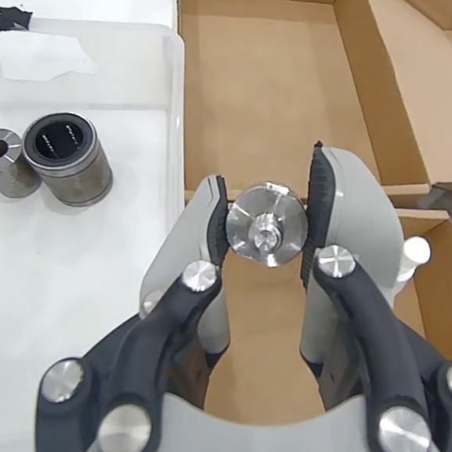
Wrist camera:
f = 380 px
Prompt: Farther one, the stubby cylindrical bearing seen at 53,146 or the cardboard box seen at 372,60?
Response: cardboard box

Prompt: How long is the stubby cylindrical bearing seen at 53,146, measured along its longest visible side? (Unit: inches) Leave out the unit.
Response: 3.1

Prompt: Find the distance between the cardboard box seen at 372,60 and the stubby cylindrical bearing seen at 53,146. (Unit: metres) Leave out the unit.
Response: 0.328

